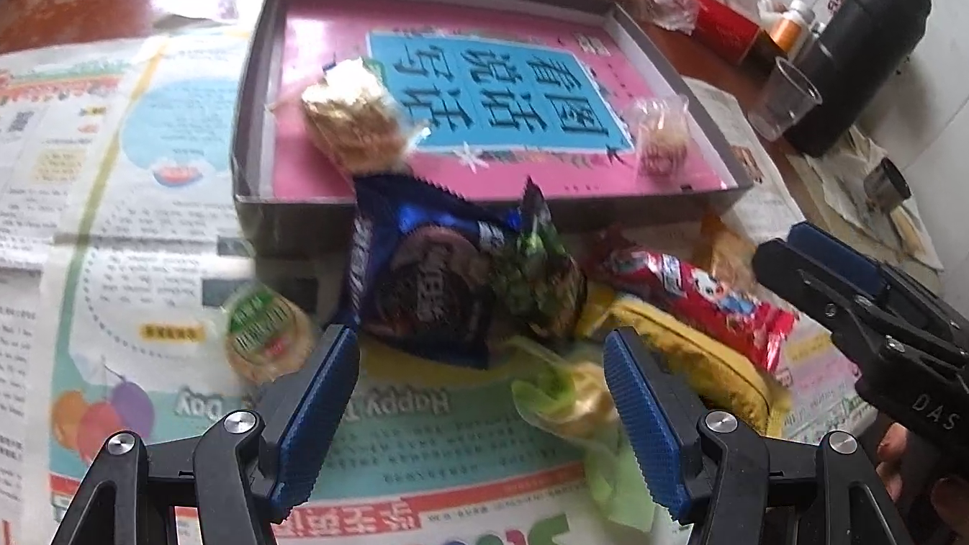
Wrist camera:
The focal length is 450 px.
width of the blue packet? Roughly is fine. Reply in plain English.
Answer:
About 52 mm.
Where along the depth axis is the blue packet, counting from the camera? Roughly is fine. Reply in plain English.
Answer:
Close to 156 mm.
